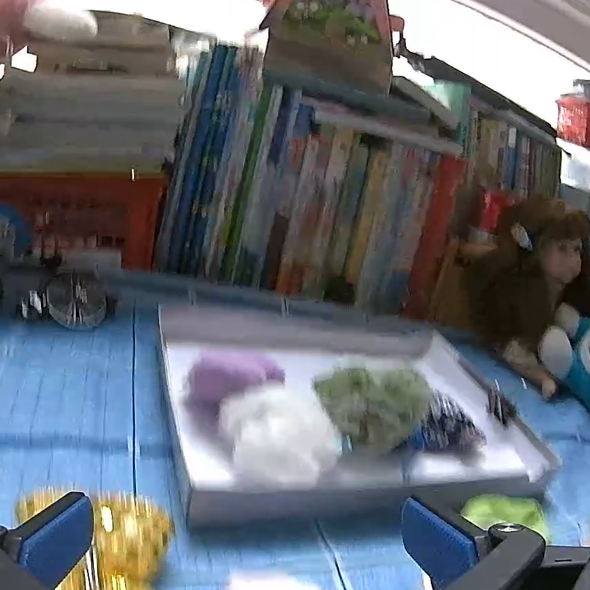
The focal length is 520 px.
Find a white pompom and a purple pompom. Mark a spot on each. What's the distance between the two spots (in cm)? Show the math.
White pompom: pixel (279, 431), depth ≈ 32.9 cm
Purple pompom: pixel (231, 375), depth ≈ 36.2 cm
Difference in the image plane ≈ 4.8 cm
Depth difference = 36.2 − 32.9 = 3.3 cm
Total distance = √(difference in the image plane² + depth difference²) = √(4.8² + 3.3²) = 5.8 cm
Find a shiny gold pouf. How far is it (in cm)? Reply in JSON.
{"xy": [123, 561], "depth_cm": 22.0}
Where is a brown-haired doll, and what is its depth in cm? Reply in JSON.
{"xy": [533, 267], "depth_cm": 57.8}
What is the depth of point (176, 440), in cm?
32.5
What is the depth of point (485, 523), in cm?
27.2
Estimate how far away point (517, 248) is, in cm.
57.9
